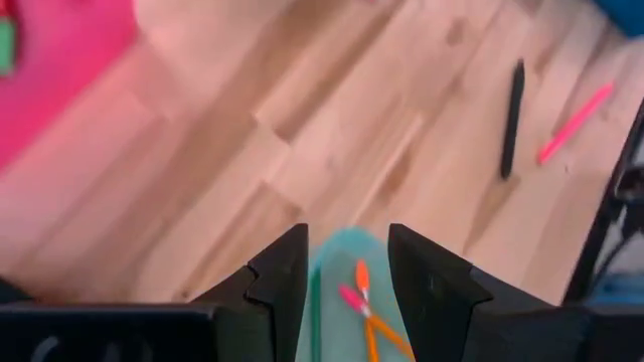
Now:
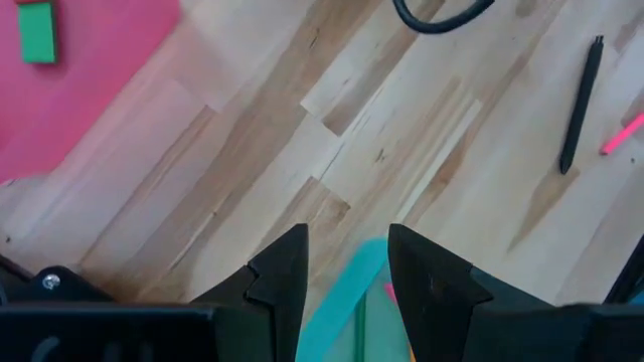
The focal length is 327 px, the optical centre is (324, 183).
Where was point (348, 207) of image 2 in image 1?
[300, 210]
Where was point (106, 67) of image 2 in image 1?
[62, 79]
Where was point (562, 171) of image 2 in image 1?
[504, 178]
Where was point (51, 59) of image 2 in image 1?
[6, 67]
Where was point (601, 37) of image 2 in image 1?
[522, 64]
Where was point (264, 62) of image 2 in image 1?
[217, 78]
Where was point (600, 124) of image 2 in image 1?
[532, 136]
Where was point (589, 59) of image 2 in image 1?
[514, 82]
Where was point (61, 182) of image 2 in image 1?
[2, 186]
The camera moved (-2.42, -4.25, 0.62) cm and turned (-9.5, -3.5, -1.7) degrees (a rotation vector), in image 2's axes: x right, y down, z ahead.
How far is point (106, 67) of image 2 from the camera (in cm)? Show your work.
Match in image 1: (62, 79)
Lens distortion: small
With the camera's turn undone = (62, 79) rotated by (9.5, 3.5, 1.7) degrees = (81, 14)
Disparity in y = 14 - 67 = -53 px
Pixels from centre = 14 - 183 = -169 px
Depth = (focal length × move down - pixels from centre × move ahead) / disparity = (327 × (-4.25) - (-169) × 0.62) / (-53) = (-1389.75 - (-104.78)) / (-53) = -1284.97 / (-53) = 24.2 cm
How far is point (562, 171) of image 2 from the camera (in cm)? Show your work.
Match in image 1: (504, 178)
Lens distortion: small
With the camera's turn undone = (504, 178) rotated by (9.5, 3.5, 1.7) degrees = (535, 128)
Disparity in y = 128 - 171 = -43 px
Pixels from centre = 128 - 183 = -55 px
Depth = (focal length × move down - pixels from centre × move ahead) / disparity = (327 × (-4.25) - (-55) × 0.62) / (-43) = (-1389.75 - (-34.1)) / (-43) = -1355.65 / (-43) = 31.5 cm
